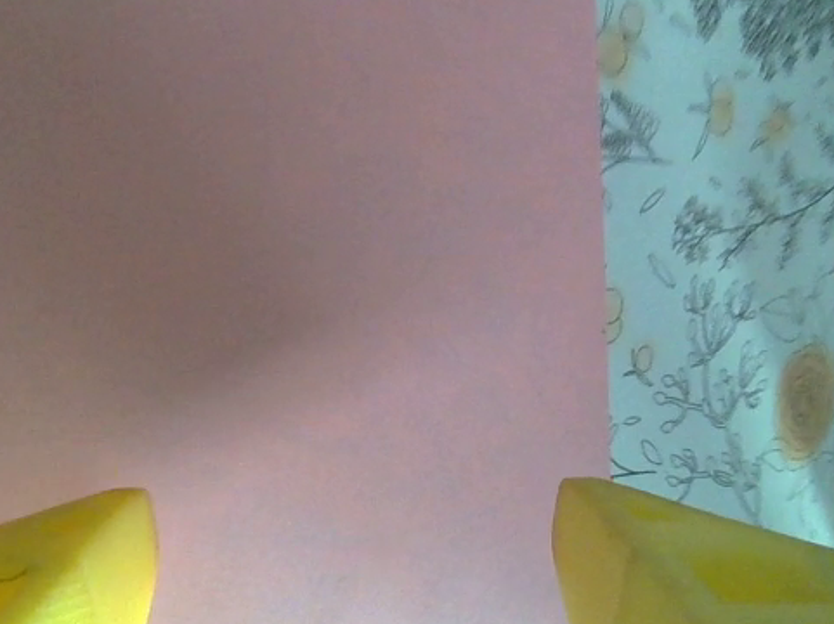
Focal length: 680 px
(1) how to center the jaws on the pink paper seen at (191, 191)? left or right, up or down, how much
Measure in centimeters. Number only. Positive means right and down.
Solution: [-2.6, -3.6]
